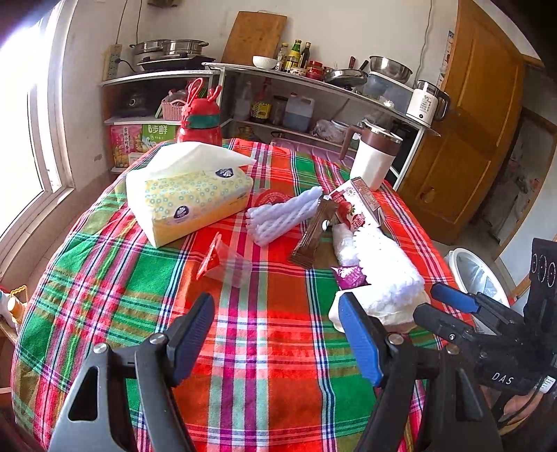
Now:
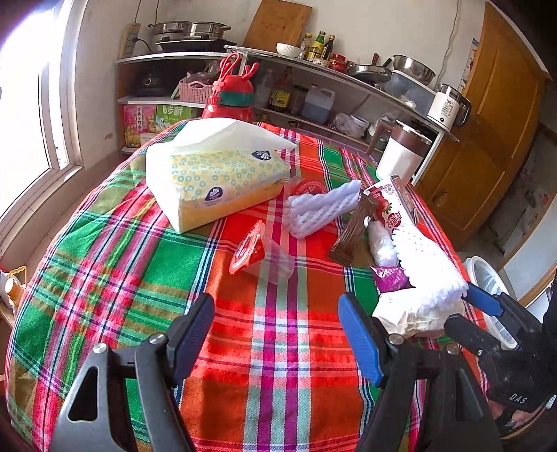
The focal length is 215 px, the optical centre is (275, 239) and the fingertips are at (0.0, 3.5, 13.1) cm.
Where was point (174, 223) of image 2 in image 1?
[151, 239]
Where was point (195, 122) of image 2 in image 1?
[166, 148]
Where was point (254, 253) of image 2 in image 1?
[210, 260]
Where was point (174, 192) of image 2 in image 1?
[148, 213]
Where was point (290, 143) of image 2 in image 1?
[251, 159]
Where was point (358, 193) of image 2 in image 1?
[317, 199]
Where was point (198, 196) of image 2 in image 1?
[167, 215]
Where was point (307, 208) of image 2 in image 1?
[266, 217]
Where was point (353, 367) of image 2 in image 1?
[312, 361]
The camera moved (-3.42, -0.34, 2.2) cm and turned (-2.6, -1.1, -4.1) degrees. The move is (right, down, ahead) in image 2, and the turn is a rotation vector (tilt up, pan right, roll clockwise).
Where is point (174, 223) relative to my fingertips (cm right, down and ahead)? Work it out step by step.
Same point in image 1: (151, 239)
Lens distortion: too large to triangulate
Depth ≈ 17.7 cm
Right of the camera ≈ -9.0 cm
Down from the camera ≈ -1.4 cm
From the fingertips = (right, down, depth) - fingertips = (-9.0, -1.4, 17.7) - (0.0, 3.5, 13.1) = (-9.0, -4.9, 4.6) cm
Would the fingertips close on that exact spot? no
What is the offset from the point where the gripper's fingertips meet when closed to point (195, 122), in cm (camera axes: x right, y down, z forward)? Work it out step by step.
Same point in image 1: (166, 148)
Lens distortion: too large to triangulate
Depth ≈ 20.2 cm
Right of the camera ≈ -9.0 cm
Down from the camera ≈ -13.0 cm
From the fingertips = (right, down, depth) - fingertips = (-9.0, -13.0, 20.2) - (0.0, 3.5, 13.1) = (-9.0, -16.5, 7.1) cm
Would the fingertips close on that exact spot? no
